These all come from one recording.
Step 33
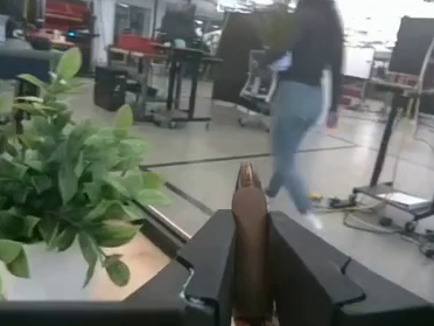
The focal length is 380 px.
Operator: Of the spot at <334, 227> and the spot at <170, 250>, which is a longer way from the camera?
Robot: The spot at <334, 227>
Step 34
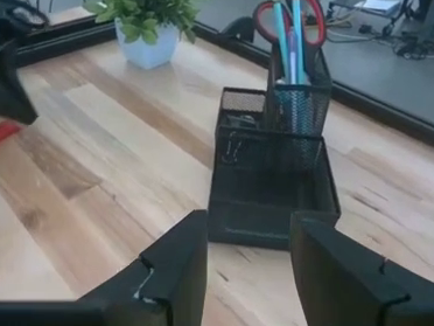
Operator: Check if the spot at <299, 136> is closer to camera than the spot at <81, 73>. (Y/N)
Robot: Y
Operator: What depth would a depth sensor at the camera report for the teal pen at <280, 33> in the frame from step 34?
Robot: 0.40m
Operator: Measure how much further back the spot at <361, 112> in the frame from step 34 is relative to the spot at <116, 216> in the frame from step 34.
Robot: 0.16m
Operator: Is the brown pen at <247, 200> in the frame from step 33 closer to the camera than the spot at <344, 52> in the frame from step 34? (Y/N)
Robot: Y
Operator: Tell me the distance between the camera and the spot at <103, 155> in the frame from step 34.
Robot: 0.41m
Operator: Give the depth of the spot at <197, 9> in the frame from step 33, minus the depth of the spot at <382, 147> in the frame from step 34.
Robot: 4.16m
